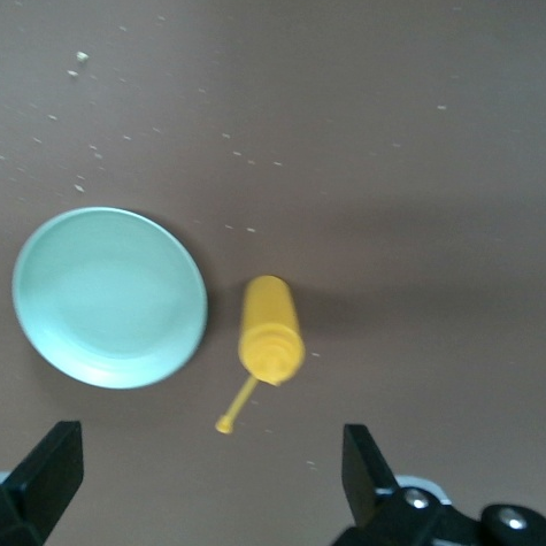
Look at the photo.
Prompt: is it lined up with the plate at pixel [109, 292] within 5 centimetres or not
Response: No

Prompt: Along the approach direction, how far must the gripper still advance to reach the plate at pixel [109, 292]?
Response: 12.5 inches

